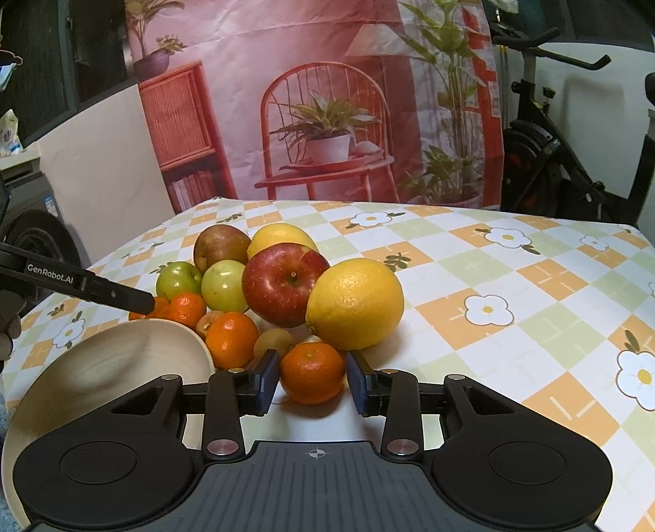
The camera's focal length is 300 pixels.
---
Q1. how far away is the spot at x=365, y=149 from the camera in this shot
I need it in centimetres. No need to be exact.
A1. 91

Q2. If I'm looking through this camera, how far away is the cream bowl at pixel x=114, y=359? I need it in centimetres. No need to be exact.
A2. 21

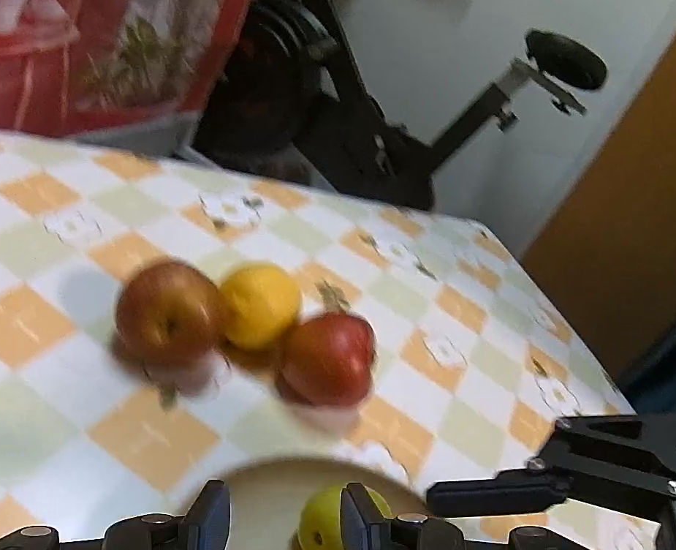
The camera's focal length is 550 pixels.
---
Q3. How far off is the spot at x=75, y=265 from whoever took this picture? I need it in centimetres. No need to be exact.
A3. 35

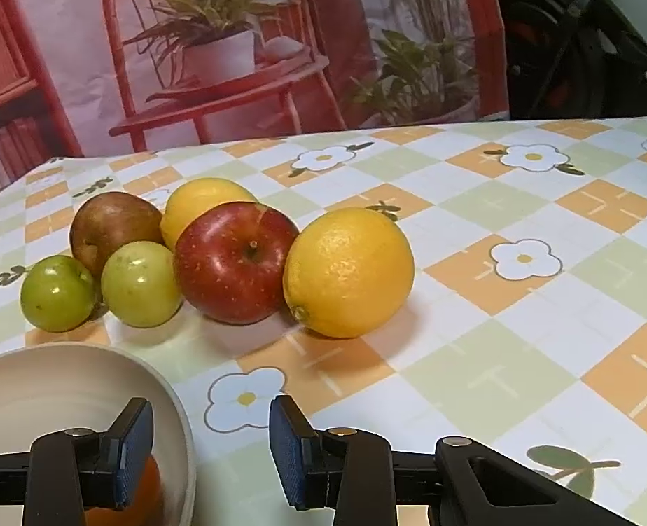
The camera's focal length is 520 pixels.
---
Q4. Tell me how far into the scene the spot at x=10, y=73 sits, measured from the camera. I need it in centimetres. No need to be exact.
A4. 76

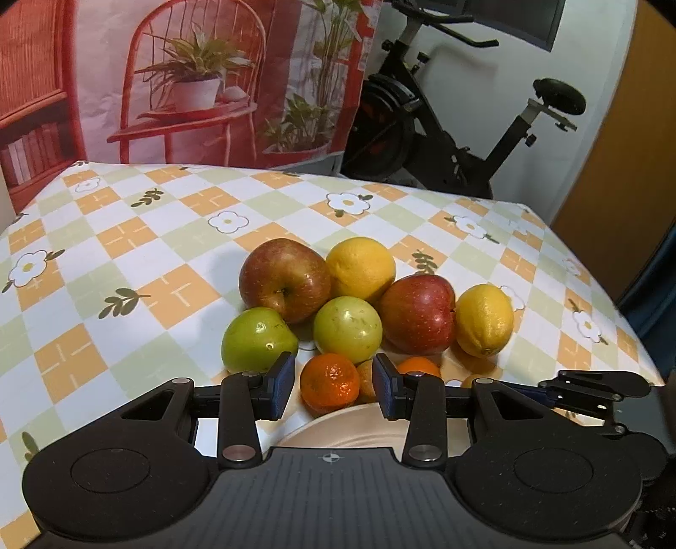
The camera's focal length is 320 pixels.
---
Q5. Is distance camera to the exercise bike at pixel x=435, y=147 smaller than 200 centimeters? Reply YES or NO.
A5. YES

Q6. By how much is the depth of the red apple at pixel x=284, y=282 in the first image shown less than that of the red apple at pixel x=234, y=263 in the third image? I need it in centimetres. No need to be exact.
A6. 4

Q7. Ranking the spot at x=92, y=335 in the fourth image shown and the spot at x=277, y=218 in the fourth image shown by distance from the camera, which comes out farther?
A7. spot at x=277, y=218 in the fourth image shown

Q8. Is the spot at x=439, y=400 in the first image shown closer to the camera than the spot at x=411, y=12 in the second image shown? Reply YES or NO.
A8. YES

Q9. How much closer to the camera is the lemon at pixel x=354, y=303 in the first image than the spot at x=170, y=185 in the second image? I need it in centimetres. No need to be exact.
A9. 32

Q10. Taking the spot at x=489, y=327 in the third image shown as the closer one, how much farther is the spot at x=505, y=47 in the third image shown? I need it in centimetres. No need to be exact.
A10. 100

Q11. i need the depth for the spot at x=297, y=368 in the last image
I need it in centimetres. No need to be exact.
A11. 22

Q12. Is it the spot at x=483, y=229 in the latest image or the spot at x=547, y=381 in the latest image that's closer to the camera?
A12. spot at x=547, y=381 in the latest image

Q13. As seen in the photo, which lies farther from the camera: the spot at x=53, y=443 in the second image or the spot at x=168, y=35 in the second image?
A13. spot at x=168, y=35 in the second image

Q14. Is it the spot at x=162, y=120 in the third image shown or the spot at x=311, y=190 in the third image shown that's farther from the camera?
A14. spot at x=162, y=120 in the third image shown

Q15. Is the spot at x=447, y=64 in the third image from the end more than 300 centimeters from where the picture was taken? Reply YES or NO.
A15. NO

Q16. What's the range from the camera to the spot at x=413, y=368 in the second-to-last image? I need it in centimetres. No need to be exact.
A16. 22

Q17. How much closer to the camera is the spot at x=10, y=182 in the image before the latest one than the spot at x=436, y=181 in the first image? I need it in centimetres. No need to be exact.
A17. 17

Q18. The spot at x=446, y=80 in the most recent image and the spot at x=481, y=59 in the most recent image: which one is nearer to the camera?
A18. spot at x=481, y=59 in the most recent image

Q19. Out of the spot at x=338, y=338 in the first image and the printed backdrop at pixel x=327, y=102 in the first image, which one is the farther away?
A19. printed backdrop at pixel x=327, y=102 in the first image

